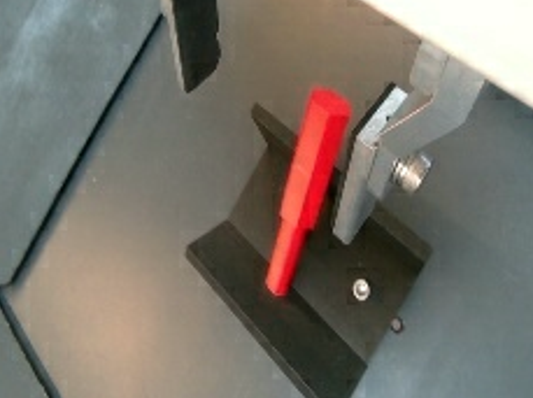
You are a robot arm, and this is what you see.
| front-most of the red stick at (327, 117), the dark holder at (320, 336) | The red stick. |
